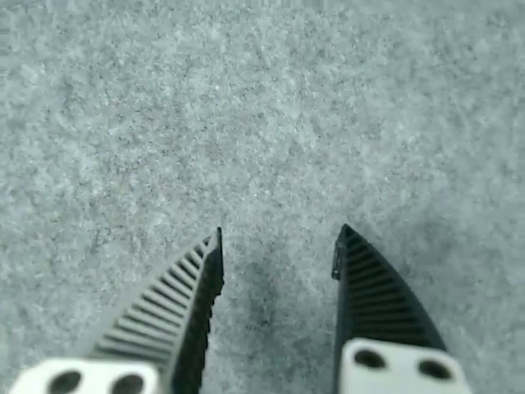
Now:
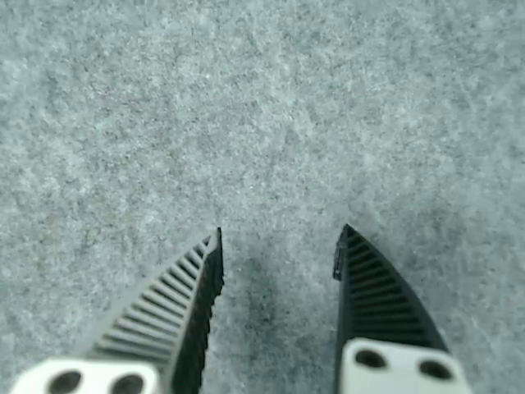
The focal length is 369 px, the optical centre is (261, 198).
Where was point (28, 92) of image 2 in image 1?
[45, 96]
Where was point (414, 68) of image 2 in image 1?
[413, 87]
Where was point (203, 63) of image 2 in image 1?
[213, 75]
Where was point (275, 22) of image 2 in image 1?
[282, 38]
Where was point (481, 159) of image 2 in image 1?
[474, 176]
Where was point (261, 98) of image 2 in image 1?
[267, 110]
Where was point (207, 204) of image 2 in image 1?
[213, 210]
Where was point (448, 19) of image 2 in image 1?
[446, 41]
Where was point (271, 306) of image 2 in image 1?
[271, 309]
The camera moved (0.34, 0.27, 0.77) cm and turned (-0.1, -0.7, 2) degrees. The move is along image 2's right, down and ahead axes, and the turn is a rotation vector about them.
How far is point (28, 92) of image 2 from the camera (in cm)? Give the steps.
In image 1: (45, 96)
Lens distortion: small
With the camera's turn undone = (45, 96) rotated by (0.1, 0.7, -2) degrees = (48, 104)
Parallax in x = 48 - 28 = 20 px
Pixels from centre = 48 - 261 = -213 px
Depth = (focal length × move right - pixels from centre × move ahead) / parallax = (369 × 0.34 - (-213) × 0.77) / 20 = (125.46 - (-164.01)) / 20 = 289.47 / 20 = 14.5 cm
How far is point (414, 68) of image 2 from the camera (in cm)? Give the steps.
In image 1: (413, 87)
Lens distortion: small
With the camera's turn undone = (413, 87) rotated by (0.1, 0.7, -2) degrees = (414, 80)
Parallax in y = 80 - 68 = 12 px
Pixels from centre = 80 - 198 = -118 px
Depth = (focal length × move down - pixels from centre × move ahead) / parallax = (369 × 0.27 - (-118) × 0.77) / 12 = (99.63 - (-90.86)) / 12 = 190.49 / 12 = 15.9 cm
